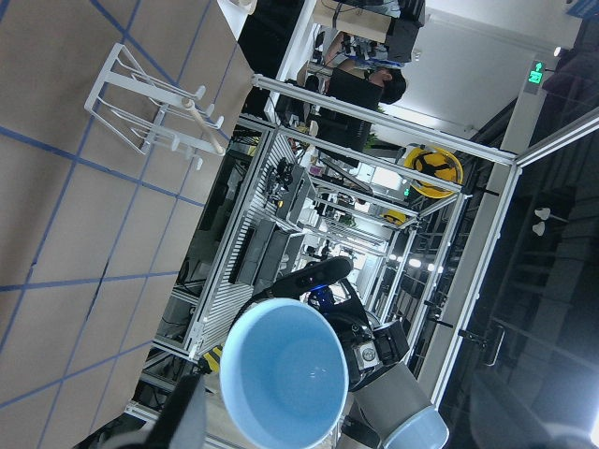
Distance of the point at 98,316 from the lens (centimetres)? ~103.6 cm
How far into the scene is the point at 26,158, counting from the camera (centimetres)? ~65.8 cm
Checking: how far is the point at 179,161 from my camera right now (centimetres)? ~117.1 cm
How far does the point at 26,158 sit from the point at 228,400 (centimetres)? ~55.5 cm
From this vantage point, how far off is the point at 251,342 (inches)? ~13.0 in
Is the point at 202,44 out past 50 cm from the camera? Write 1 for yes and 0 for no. 1
